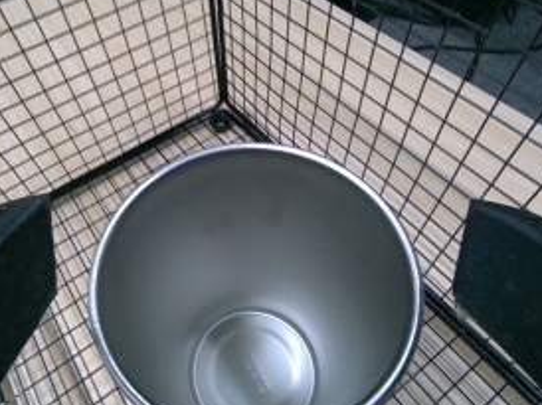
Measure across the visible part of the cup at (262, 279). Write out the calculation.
Physical size ≈ 8.4 cm
Endpoints: (91, 279), (418, 279)
Size in pixels = 418 - 91 = 327 px
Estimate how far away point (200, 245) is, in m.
0.171
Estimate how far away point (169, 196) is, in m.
0.144
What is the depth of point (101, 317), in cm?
11.0
